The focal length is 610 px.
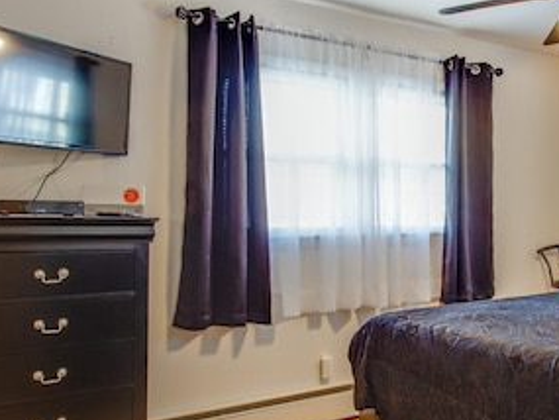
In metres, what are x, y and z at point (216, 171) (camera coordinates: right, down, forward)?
(-0.31, -0.20, 3.23)

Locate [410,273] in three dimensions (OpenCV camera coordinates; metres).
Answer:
(0.85, 0.41, 3.78)

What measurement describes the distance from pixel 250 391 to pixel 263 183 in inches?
45.1

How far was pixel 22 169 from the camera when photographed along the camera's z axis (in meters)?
2.93

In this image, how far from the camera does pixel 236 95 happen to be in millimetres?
3236

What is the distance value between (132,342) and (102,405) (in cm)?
26

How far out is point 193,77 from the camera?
3202 millimetres

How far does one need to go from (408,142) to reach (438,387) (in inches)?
76.1

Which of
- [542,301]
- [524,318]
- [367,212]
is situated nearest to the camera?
[524,318]

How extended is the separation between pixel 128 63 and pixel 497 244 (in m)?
2.71

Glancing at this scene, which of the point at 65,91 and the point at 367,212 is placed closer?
the point at 65,91

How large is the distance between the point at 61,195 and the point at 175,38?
981 mm

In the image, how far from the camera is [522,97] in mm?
4302

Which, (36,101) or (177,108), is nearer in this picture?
(36,101)

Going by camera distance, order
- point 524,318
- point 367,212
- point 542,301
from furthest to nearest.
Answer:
point 367,212, point 542,301, point 524,318

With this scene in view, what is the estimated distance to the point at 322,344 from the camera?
3592 mm

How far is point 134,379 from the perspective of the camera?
8.40 feet

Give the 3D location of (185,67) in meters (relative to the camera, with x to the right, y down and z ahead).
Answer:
(-0.47, -0.74, 3.27)

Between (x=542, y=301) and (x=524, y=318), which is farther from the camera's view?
(x=542, y=301)

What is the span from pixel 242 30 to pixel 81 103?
92cm

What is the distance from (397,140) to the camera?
3.76 m

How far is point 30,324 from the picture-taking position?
2.39 m

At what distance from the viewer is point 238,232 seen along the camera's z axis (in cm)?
320
